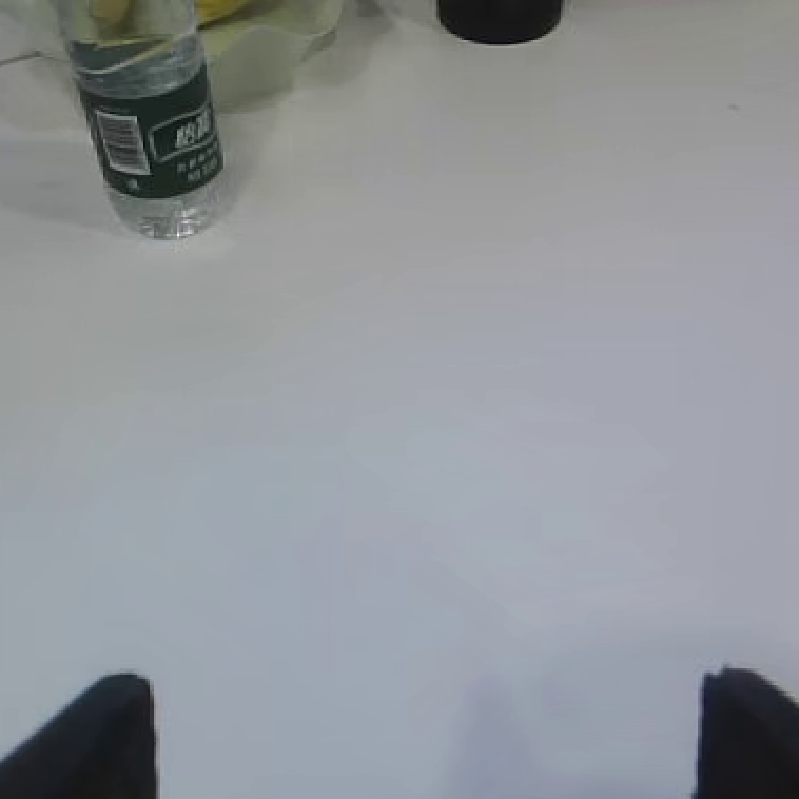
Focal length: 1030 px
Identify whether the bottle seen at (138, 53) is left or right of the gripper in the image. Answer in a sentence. Relative to the end effector, the bottle seen at (138, 53) falls on the left.
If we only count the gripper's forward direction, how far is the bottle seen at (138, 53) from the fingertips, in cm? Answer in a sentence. Depth-wise, along the approach, the bottle seen at (138, 53) lies in front of the fingers by 38.6 centimetres.
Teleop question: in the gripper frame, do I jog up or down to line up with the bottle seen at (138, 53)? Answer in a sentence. In gripper coordinates, the vertical direction toward the bottle seen at (138, 53) is up.
